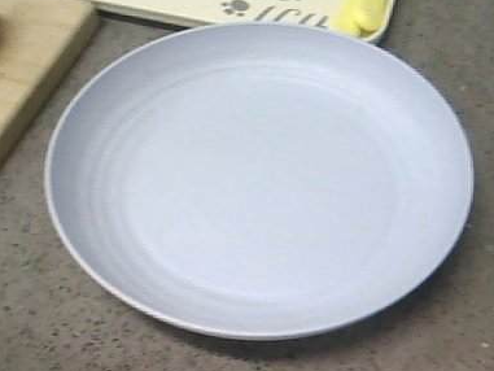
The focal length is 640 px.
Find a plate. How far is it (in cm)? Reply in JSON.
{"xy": [263, 179], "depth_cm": 37.1}
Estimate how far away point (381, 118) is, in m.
0.39
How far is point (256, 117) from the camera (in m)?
0.40
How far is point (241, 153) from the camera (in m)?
0.38
